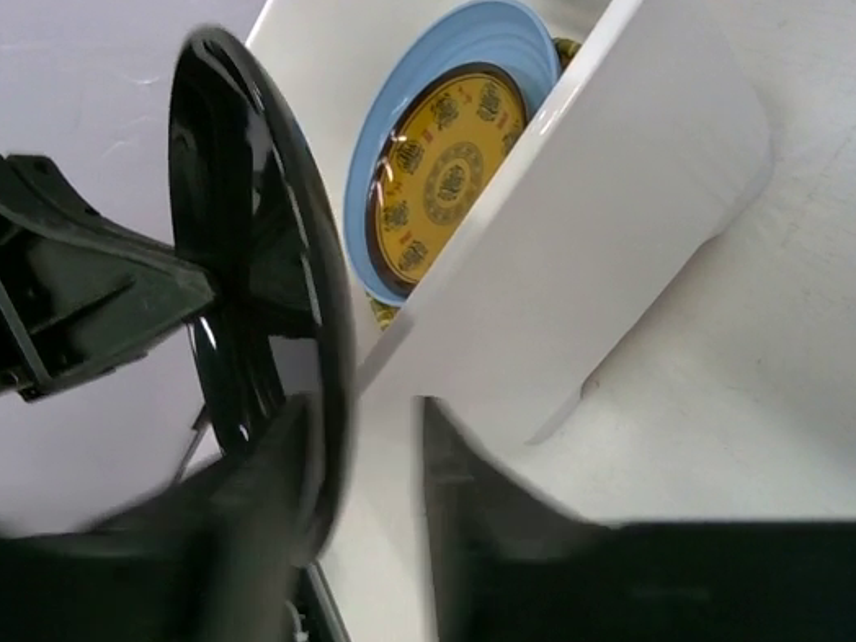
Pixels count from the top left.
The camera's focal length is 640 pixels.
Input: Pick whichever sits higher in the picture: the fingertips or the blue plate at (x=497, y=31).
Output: the blue plate at (x=497, y=31)
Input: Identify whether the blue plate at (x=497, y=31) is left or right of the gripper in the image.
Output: right
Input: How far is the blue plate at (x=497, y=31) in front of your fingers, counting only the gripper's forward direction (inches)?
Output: 11.8 in
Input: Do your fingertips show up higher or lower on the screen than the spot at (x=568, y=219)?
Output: lower
